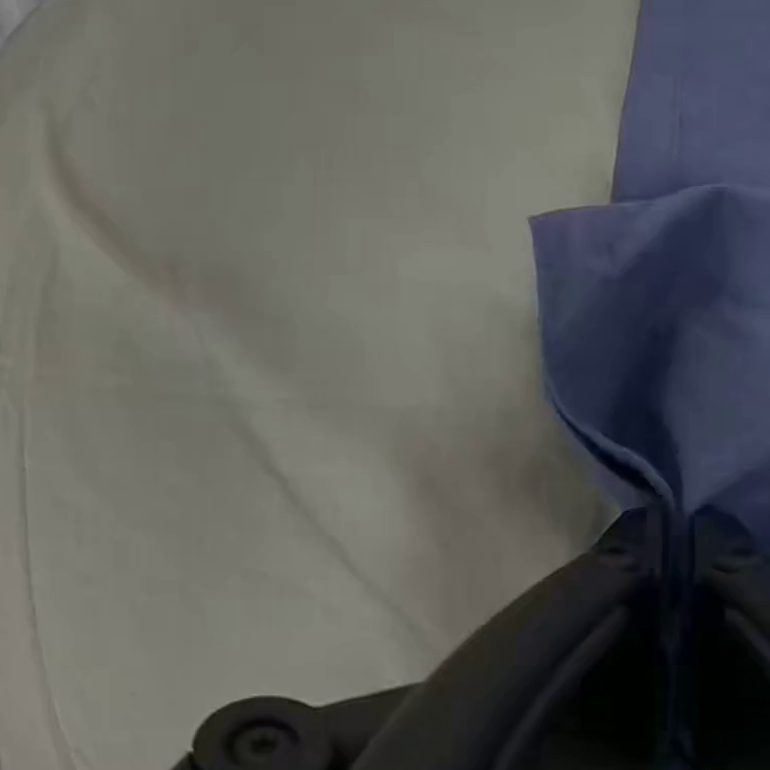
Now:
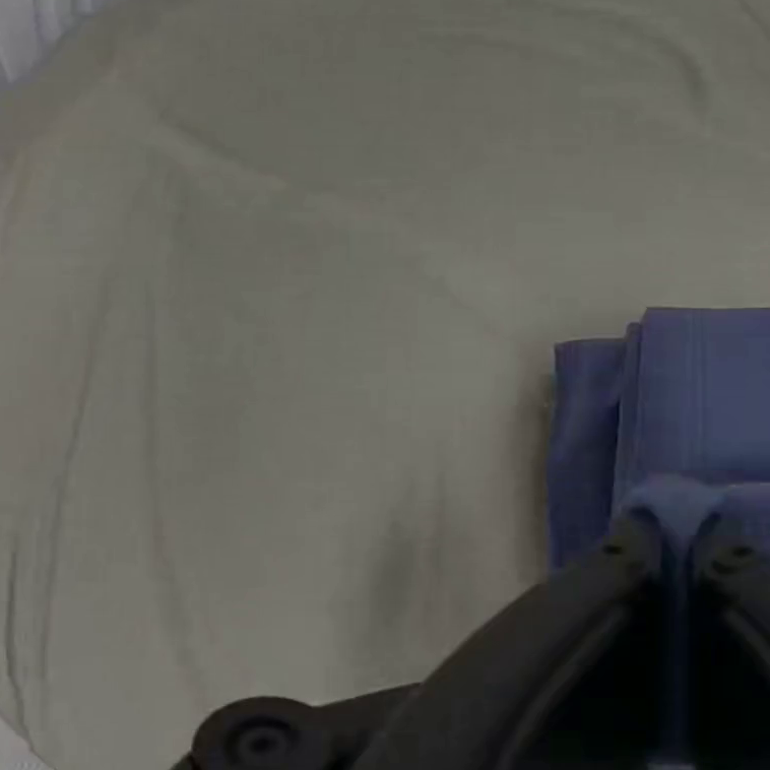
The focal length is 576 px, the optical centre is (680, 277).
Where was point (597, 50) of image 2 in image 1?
[529, 5]
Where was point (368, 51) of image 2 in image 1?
[254, 35]
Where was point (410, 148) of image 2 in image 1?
[255, 194]
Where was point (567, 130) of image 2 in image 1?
[452, 150]
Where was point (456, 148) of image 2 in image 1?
[305, 192]
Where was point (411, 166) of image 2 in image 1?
[250, 225]
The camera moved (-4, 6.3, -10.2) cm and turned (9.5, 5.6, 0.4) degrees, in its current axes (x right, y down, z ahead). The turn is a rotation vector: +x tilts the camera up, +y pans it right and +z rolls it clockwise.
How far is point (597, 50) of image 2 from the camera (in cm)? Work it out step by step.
Match in image 1: (529, 5)
Lens distortion: too large to triangulate
Depth ~ 35.1 cm
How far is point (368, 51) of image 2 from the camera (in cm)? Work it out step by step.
Match in image 1: (254, 35)
Lens distortion: too large to triangulate
Depth ~ 33.1 cm
